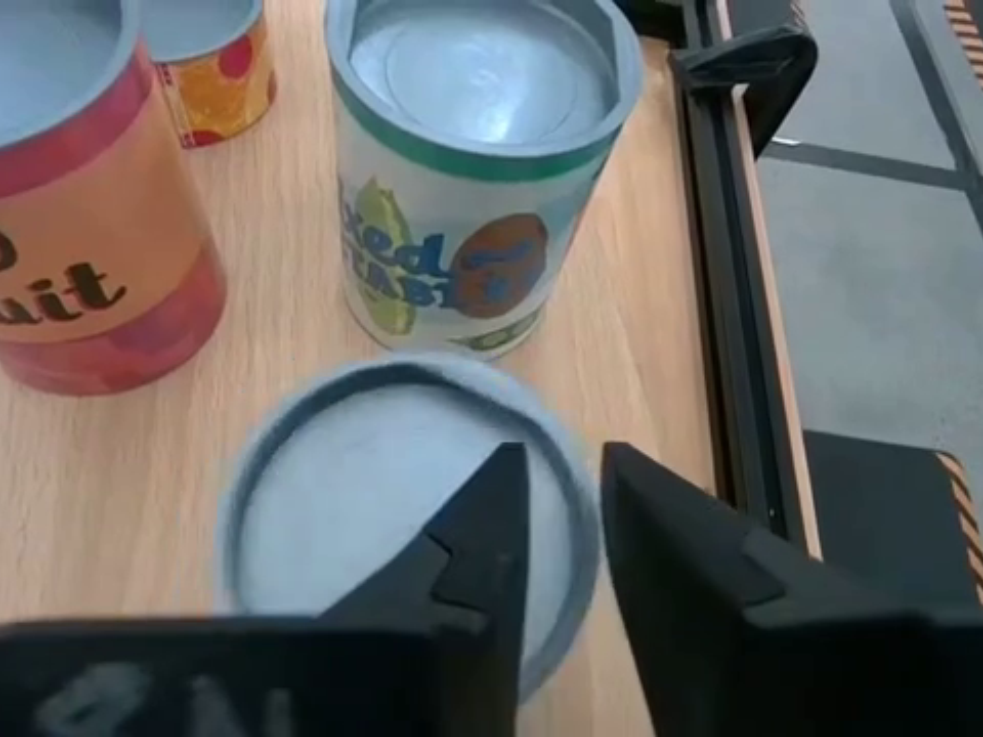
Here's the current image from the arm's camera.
Operator: How much lateral travel brings the tool tip in line with the green-rimmed can at (465,166)? I need it in mm.
Robot: Left: 18 mm.
Operator: Gripper-to-red-labelled can at (37,226) alignment offset, please. I need it in mm.
Robot: Left: 93 mm, up: 38 mm.
Operator: Would the gripper still be short of the green-rimmed can at (465,166) after advancing 10 mm in the direction it points? Write 1 for yes and 0 for no.
Robot: 1
Operator: Checking: how far is the red-labelled can at (37,226) from my camera right now? I need it in mm.
Robot: 116 mm.
